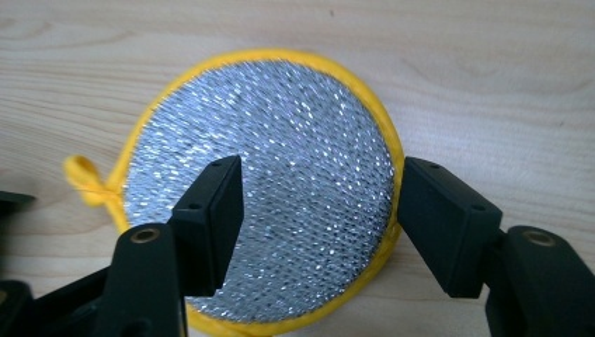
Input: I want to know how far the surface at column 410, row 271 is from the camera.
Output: Around 4.9 inches.
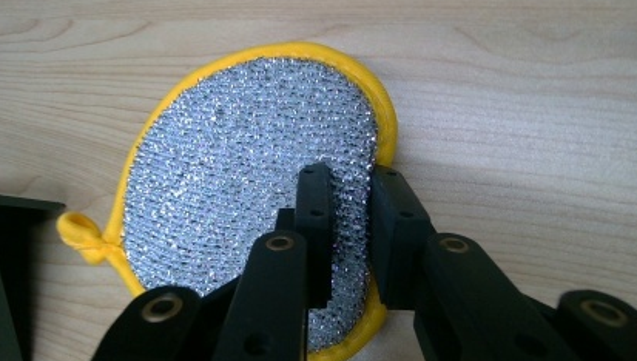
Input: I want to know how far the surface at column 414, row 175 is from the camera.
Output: Around 4.9 inches.
